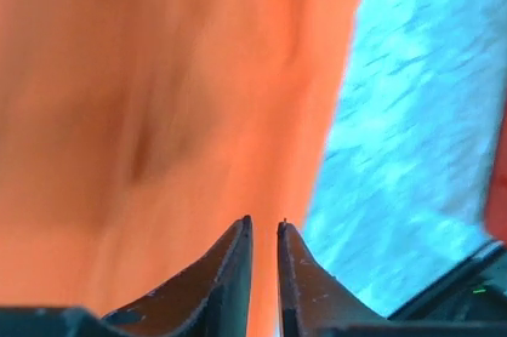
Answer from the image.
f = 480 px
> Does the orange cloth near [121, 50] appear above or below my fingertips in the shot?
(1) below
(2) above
2
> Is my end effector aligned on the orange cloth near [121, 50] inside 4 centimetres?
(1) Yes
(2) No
2
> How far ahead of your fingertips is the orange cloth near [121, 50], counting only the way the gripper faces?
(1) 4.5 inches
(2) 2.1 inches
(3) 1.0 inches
2
